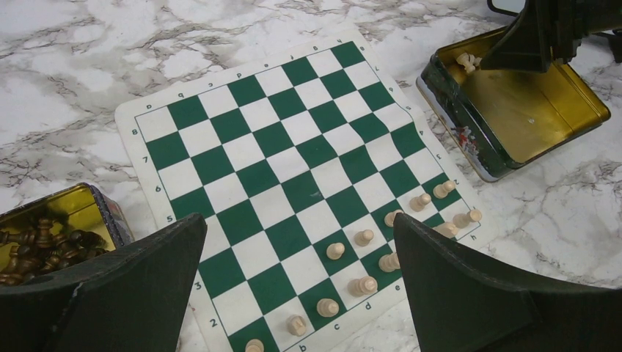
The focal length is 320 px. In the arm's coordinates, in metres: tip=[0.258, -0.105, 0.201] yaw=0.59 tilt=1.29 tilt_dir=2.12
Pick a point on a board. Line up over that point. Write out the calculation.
Board: at (286, 146)
Spot straight below the gripper: (282, 273)
Error right in the image ≈ -0.001 m
Error up in the image ≈ 0.141 m
Image right, in the arm's axes = (cos(yaw), sin(yaw)) = (cos(0.59), sin(0.59)) = (0.831, 0.556)
Image up, in the arm's axes = (-sin(yaw), cos(yaw)) = (-0.556, 0.831)
Move = error right × image right + error up × image up = -0.001 × (0.831, 0.556) + 0.141 × (-0.556, 0.831) = (-0.079, 0.117) m
New position = tip + move = (0.258, -0.105) + (-0.079, 0.117) = (0.179, 0.012) m
Length of the move = √((-0.079)² + 0.117²) = 0.141 m
Lined up already (within 0.02 m)? 0.141 ≥ 0.02, so no
